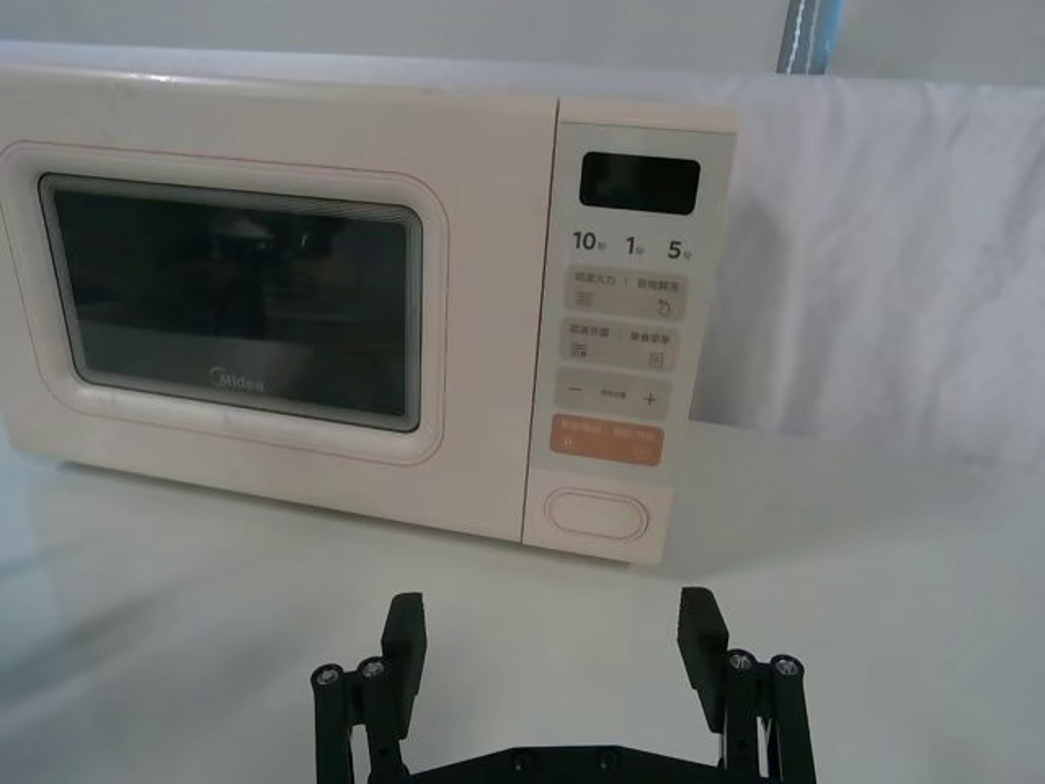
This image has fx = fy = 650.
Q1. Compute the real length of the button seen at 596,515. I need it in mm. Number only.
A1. 58

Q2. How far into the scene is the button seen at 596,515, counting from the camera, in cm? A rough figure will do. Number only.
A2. 36

